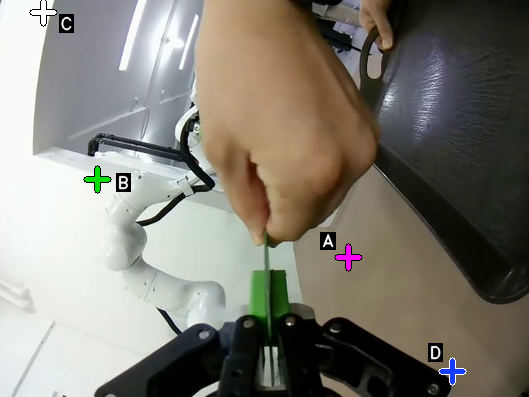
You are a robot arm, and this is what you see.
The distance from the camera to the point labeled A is 0.53 meters.
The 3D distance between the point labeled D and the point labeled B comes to 2.08 meters.
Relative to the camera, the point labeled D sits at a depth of 0.22 meters.
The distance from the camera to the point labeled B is 1.79 meters.
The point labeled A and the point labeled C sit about 2.26 meters from each other.
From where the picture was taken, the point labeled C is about 1.27 meters away.
